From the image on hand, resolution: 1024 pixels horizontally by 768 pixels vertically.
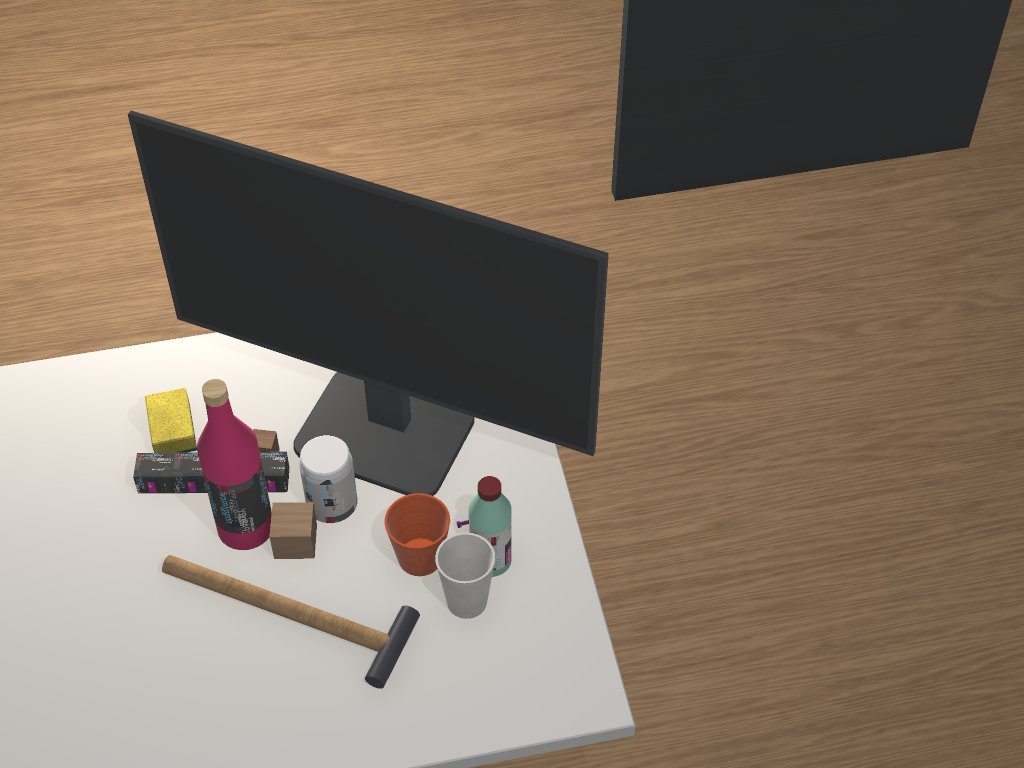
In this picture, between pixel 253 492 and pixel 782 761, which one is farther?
pixel 782 761

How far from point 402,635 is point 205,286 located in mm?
540

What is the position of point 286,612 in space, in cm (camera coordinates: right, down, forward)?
(-29.0, 29.4, 213.6)

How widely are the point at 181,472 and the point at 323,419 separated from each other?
0.22 metres

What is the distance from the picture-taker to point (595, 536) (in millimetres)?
2972

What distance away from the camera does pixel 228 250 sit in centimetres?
214.8

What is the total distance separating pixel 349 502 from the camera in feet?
7.29

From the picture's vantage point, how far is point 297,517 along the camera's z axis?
2.19 m

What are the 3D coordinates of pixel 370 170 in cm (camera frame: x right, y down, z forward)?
(-30.2, -45.6, 354.8)

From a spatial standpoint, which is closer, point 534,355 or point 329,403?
point 534,355

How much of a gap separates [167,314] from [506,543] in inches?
54.23

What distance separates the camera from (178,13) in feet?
12.69

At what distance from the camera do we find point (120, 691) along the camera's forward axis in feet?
6.85

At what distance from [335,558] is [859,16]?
5.437 ft

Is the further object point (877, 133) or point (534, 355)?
point (877, 133)

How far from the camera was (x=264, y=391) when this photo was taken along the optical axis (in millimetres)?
2385

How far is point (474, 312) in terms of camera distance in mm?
2042

